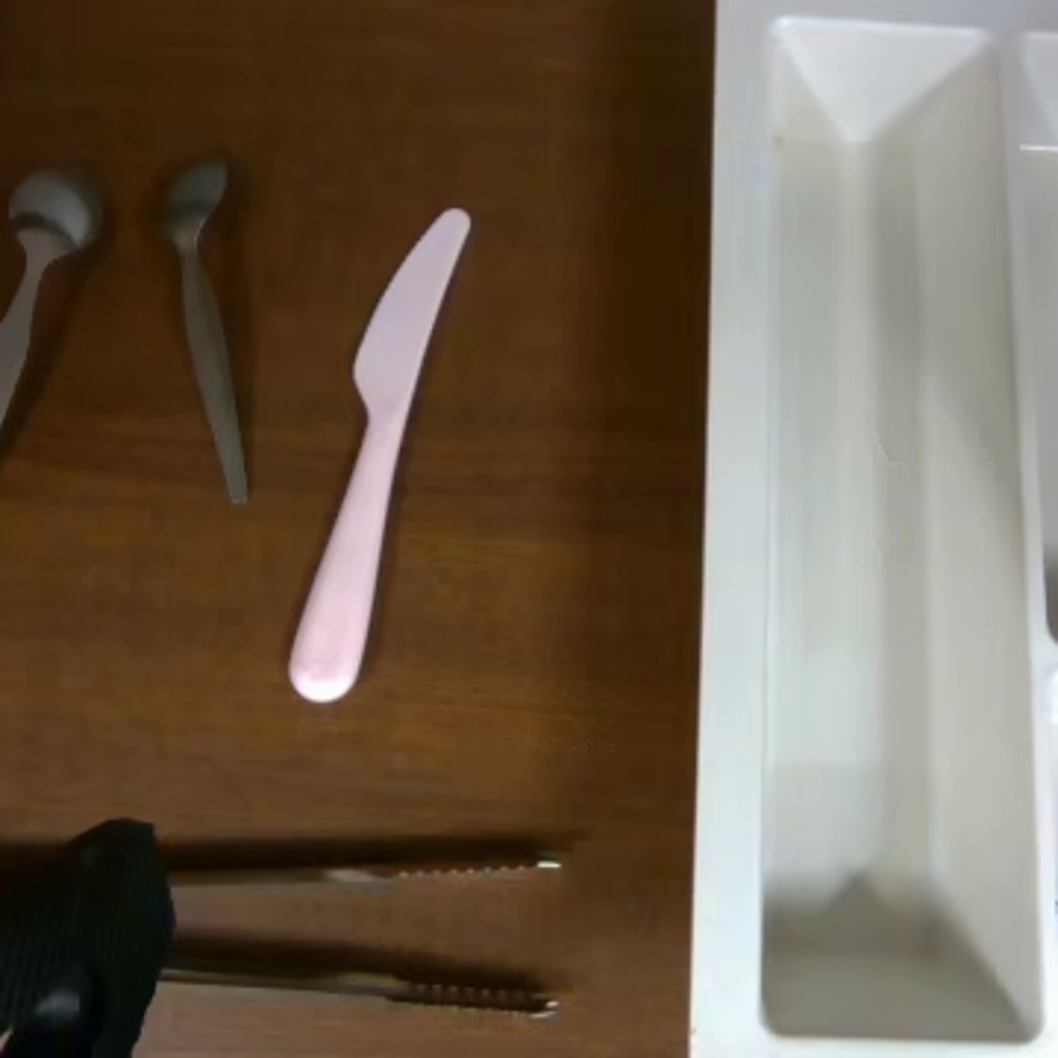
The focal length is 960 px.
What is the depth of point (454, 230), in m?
0.334
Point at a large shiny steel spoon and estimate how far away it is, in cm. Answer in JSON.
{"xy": [54, 210], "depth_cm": 32.4}
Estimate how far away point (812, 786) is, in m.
0.297
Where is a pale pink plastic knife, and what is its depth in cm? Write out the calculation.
Location: (330, 642)
Edges: (311, 697), (429, 227)
Size in pixels = √((429 − 311)² + (697 − 227)²) = 485 px
Actual size ≈ 16.5 cm
Depth = focal length × actual size / size in pixels = 960 × 16.5 / 485 = 32.7 cm
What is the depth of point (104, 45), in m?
0.348
